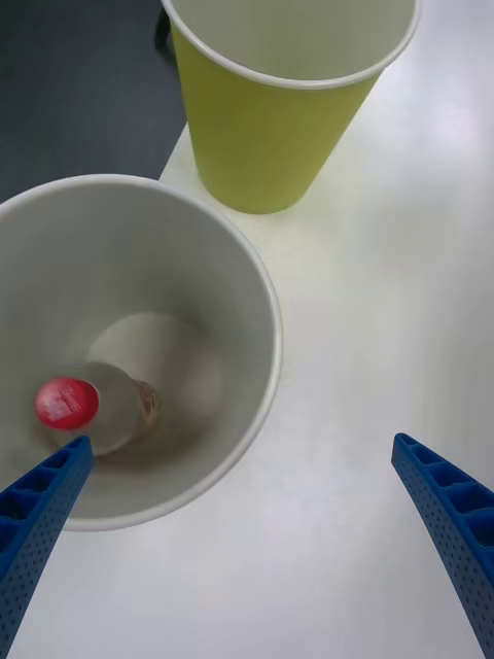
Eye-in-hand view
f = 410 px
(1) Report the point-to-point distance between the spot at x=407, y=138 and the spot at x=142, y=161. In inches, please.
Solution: 14.5
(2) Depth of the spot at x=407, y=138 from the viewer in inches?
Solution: 22.4
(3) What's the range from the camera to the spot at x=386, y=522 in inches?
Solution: 17.4
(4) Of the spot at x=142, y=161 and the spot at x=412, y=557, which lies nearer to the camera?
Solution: spot at x=412, y=557
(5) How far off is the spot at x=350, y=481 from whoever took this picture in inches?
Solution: 17.7
